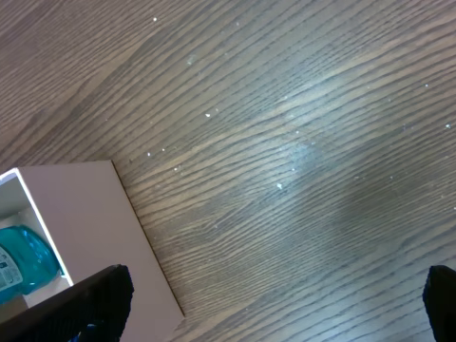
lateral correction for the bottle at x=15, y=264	left
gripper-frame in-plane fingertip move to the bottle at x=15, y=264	264 millimeters left, 145 millimeters down
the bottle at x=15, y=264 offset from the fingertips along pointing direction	168 millimeters
